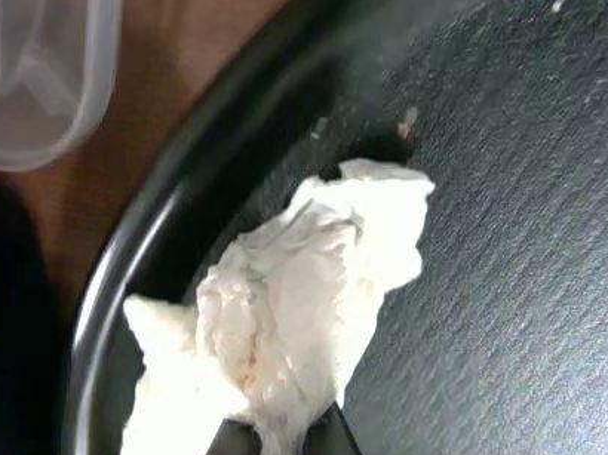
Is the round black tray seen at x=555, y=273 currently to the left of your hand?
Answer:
no
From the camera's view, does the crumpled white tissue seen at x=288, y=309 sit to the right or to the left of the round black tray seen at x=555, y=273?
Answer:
left
